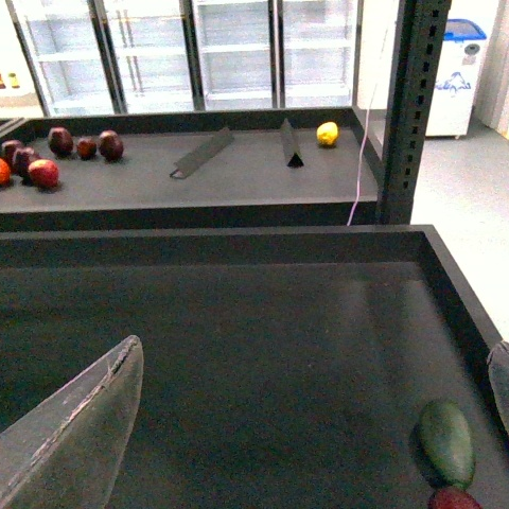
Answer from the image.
What does the dark green fruit measure across? [mm]
Approximately 55 mm.
The dark green fruit — depth? [mm]
Approximately 457 mm.
